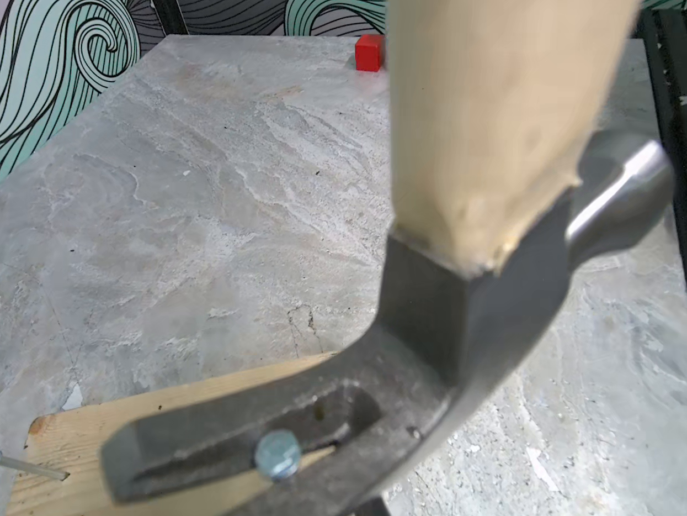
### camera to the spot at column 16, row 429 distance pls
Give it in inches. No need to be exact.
10

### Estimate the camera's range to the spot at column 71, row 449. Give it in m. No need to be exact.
0.20

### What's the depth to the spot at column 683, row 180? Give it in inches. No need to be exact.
13

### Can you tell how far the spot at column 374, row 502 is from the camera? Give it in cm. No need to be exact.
8

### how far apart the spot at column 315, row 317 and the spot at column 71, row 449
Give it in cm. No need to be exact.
17

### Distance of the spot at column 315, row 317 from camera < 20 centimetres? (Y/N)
N

